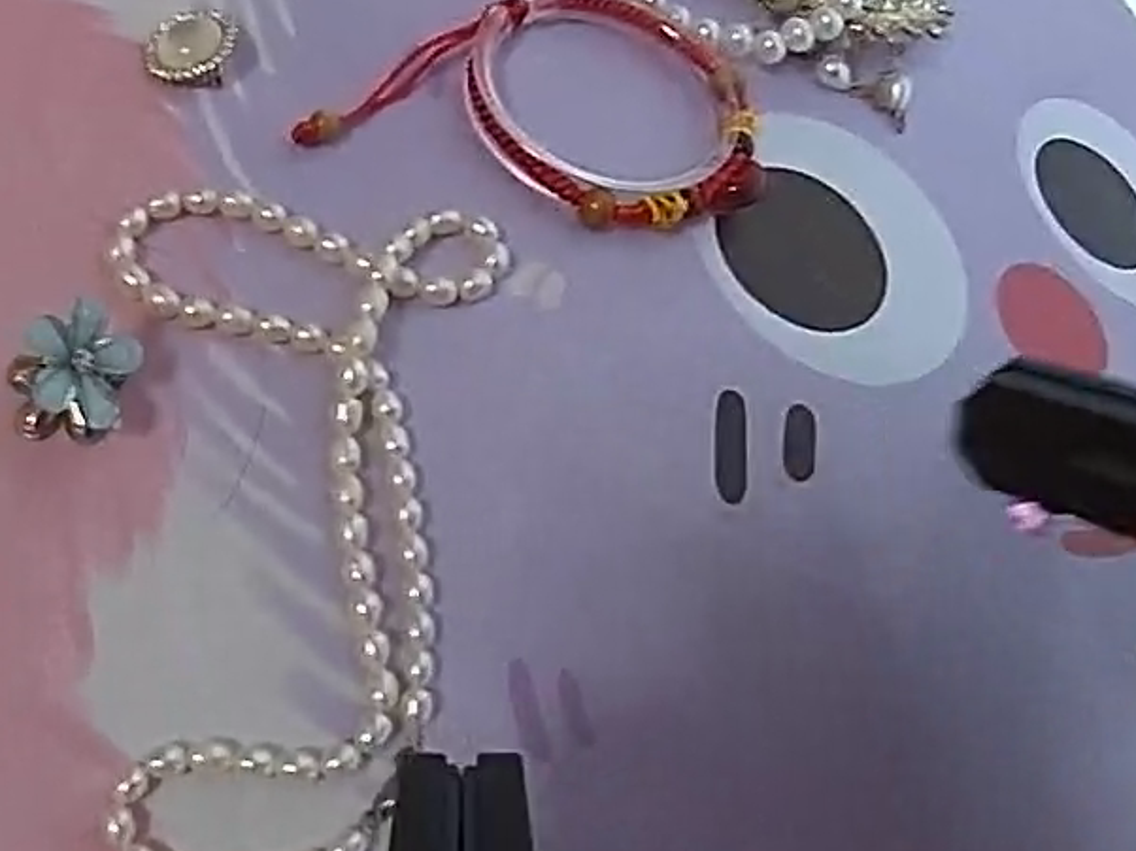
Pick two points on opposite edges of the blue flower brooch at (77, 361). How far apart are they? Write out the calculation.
Physical size ~ 2.2 cm
Edges: (50, 436), (97, 306)
Size in the image = sqrt((97 - 50)**2 + (436 - 306)**2) = 138 px
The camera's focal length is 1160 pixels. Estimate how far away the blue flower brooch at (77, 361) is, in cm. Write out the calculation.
Depth = focal length * physical size / size in the image = 1160 * 2.2 / 138 = 18.5 cm
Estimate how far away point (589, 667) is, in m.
0.18
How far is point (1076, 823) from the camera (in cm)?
19.2
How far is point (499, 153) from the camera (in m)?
0.22
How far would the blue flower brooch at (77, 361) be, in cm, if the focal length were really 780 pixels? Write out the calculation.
Depth = focal length * physical size / size in the image = 780 * 2.2 / 138 = 12.4 cm
